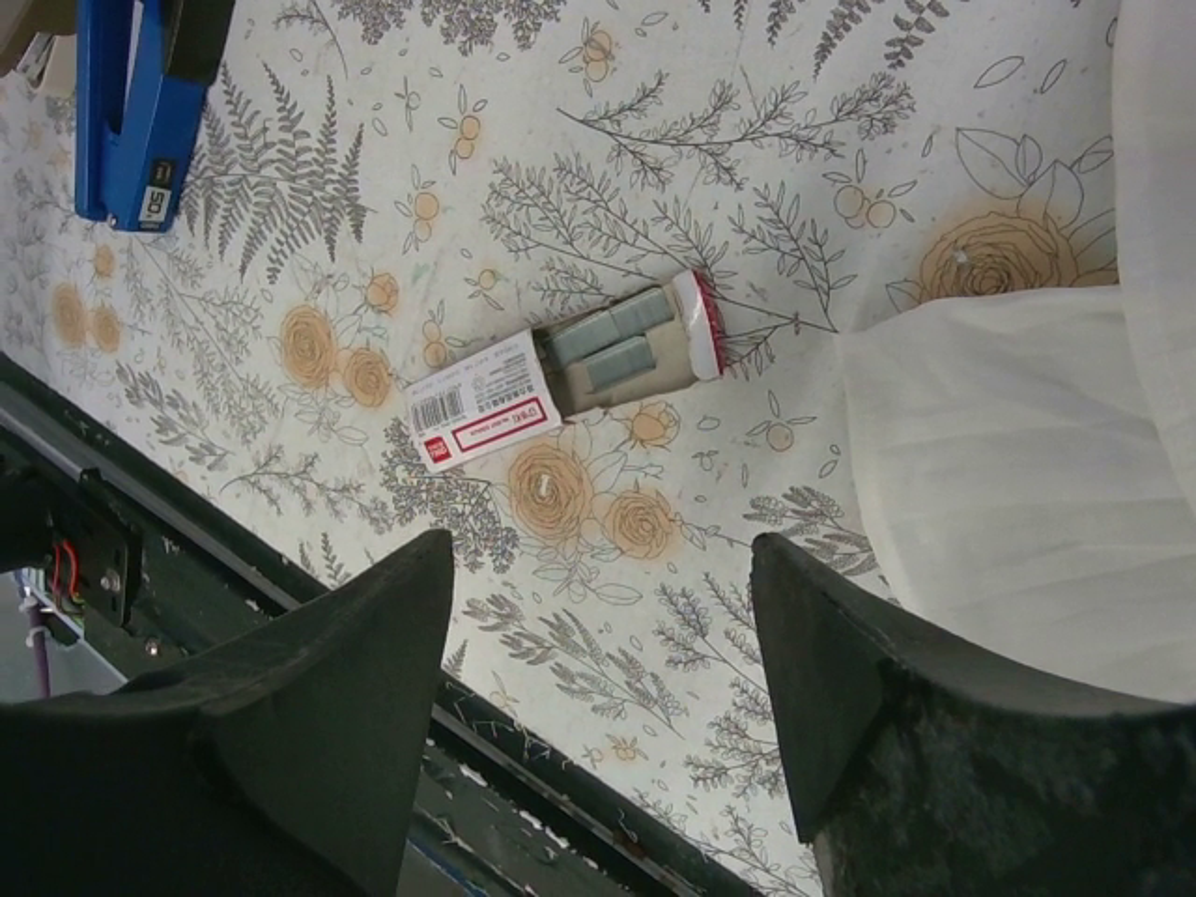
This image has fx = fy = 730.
Input: gripper aperture needed for the box near (649, 344)? No need to be exact.
Output: approximately 35 millimeters
Input: Which of these is closer to the viewer: the stapler near (135, 139) or the box near (649, 344)?
Output: the box
